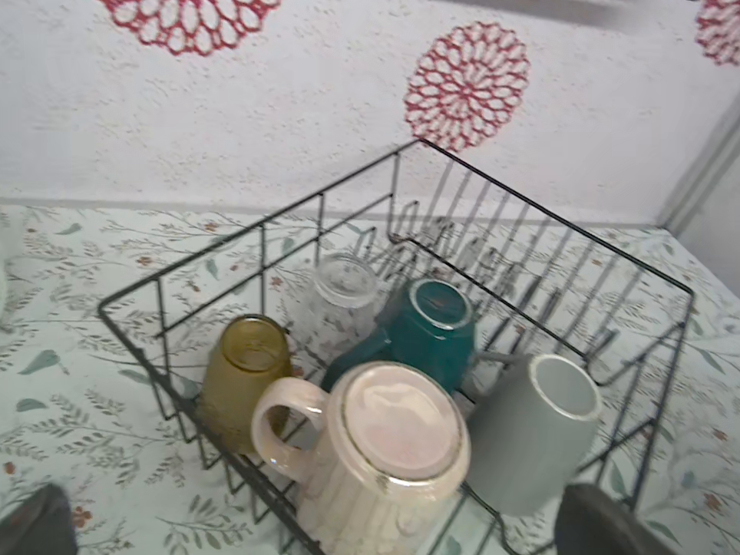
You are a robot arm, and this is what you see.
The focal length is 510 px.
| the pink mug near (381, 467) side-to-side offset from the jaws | Right 0.03 m. |
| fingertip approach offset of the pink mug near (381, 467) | 0.13 m. |
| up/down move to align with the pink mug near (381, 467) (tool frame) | Down 0.14 m. |
